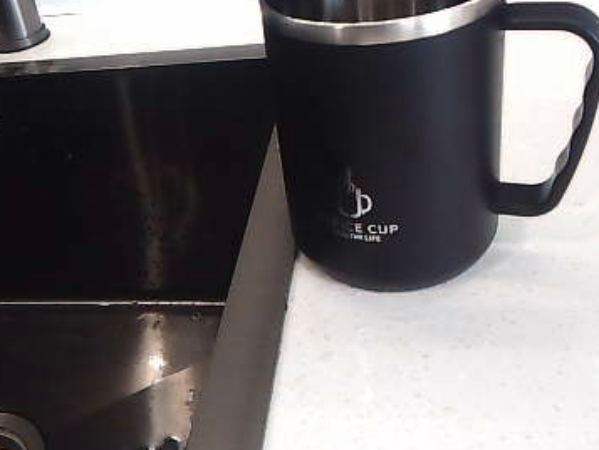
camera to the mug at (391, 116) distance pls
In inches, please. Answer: 10.0in
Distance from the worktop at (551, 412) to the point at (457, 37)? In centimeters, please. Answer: 12.0cm
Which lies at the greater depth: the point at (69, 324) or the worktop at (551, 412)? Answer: the point at (69, 324)
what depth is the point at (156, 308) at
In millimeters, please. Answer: 550mm
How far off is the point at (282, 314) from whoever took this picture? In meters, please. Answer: 0.292m
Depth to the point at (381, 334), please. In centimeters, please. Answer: 28.2cm
